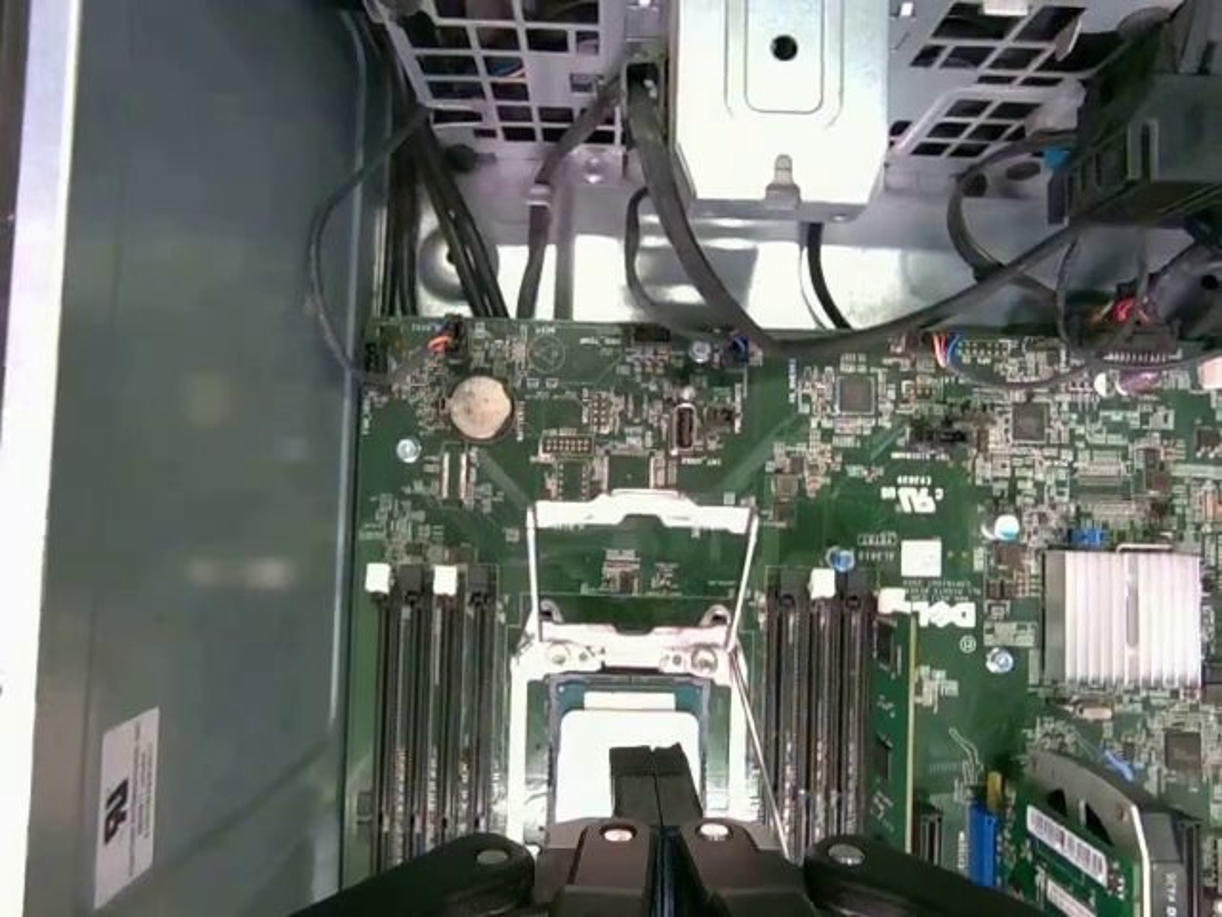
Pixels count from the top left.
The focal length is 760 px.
Q: Set the gripper width for the heatsink at (1121, 612): how wide is it?
A. 4.8 cm
B. 8.4 cm
A: A
Q: Camera-to-heatsink at (1121, 612) range?
A. 11.4 cm
B. 5.4 cm
C. 23.7 cm
A: C
Q: What depth would a depth sensor at the camera report for the green motherboard?
A. 13.1 cm
B. 46.2 cm
C. 24.6 cm
D. 6.9 cm
A: C
